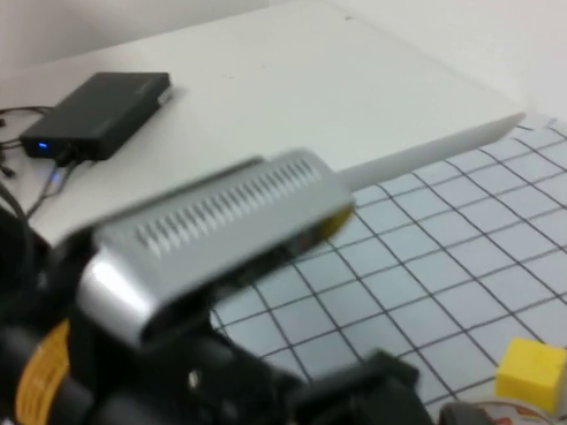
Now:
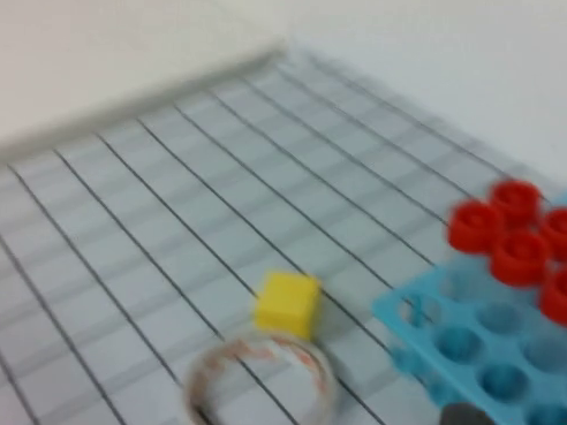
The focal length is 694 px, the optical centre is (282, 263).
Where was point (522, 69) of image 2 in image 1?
out of view
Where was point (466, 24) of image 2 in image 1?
out of view
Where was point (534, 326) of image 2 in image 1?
out of view
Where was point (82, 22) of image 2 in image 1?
[331, 97]
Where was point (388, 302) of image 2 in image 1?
out of view
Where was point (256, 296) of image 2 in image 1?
[496, 364]
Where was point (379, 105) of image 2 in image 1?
out of view
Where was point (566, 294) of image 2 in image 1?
out of view
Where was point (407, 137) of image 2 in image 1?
out of view
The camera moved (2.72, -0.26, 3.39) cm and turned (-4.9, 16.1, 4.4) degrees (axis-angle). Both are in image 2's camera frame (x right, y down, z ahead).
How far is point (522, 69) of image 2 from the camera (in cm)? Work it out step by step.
Match in image 1: out of view, so can't triangulate
Depth ~ 52.5 cm
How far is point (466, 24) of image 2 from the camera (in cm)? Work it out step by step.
Match in image 1: out of view, so can't triangulate
Depth ~ 55.0 cm
